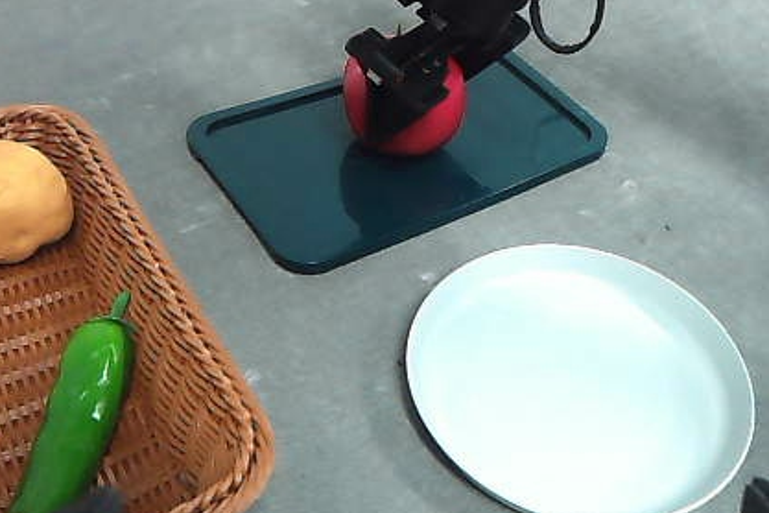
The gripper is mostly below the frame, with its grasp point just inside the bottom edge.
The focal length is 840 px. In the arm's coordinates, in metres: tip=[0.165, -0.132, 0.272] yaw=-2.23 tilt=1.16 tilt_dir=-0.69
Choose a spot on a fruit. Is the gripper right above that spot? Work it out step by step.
Fruit: pixel (432, 126)
Spot straight below the gripper: below the picture
Gap right in the picture: about 0.010 m
Gap up in the picture: about 0.403 m
Picture right, in the arm's axes = (cos(yaw), sin(yaw)) = (cos(-2.23), sin(-2.23)) = (-0.612, -0.790)
Picture up, in the arm's axes = (-sin(yaw), cos(yaw)) = (0.790, -0.612)
Move = gap right * picture right + gap up * picture up = 0.010 * (-0.612, -0.790) + 0.403 * (0.790, -0.612) = (0.312, -0.255) m
New position = tip + move = (0.165, -0.132) + (0.312, -0.255) = (0.477, -0.387) m
Length of the move = sqrt(0.312^2 + (-0.255)^2) = 0.403 m
Lined up (within 0.02 m)? 0.403 >= 0.02, so no
